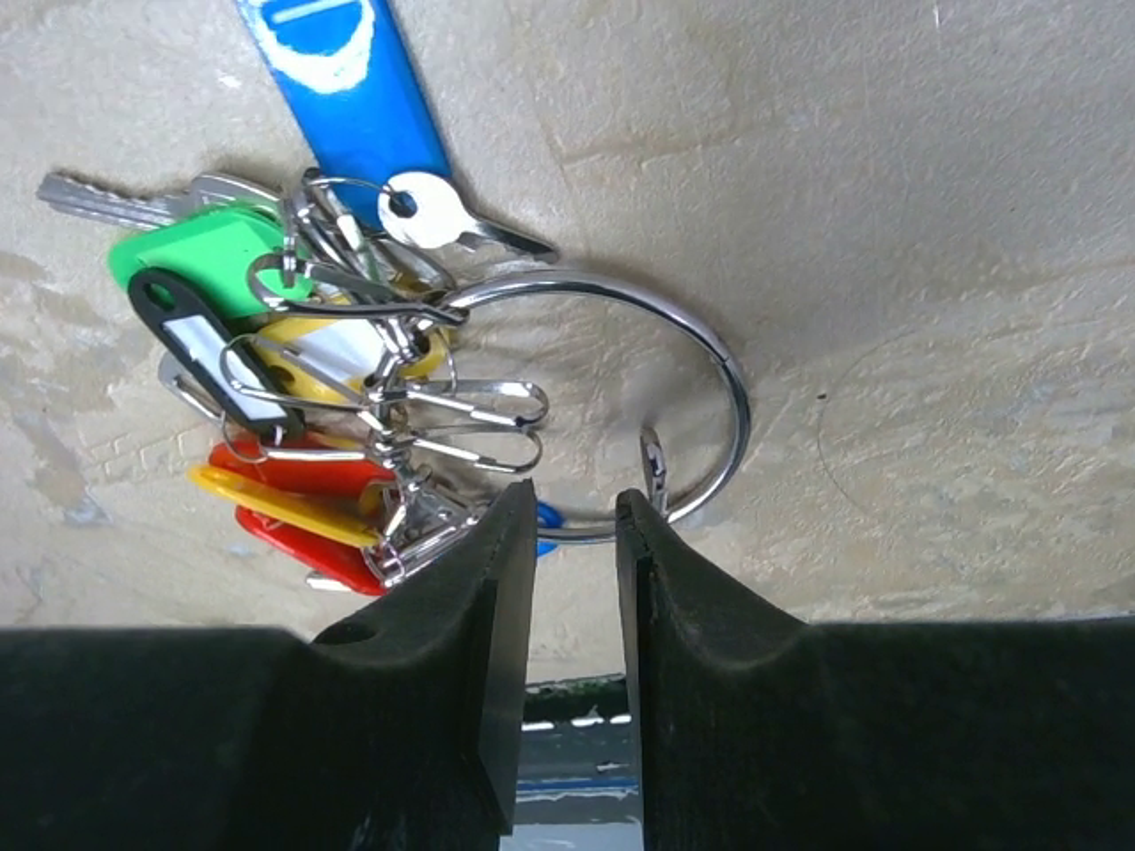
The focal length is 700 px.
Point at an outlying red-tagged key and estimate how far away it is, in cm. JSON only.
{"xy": [341, 562], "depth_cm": 18.4}
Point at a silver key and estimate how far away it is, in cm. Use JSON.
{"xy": [68, 195], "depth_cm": 13.4}
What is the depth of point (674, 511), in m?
0.18
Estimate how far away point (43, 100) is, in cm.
12.1
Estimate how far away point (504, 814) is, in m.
0.09
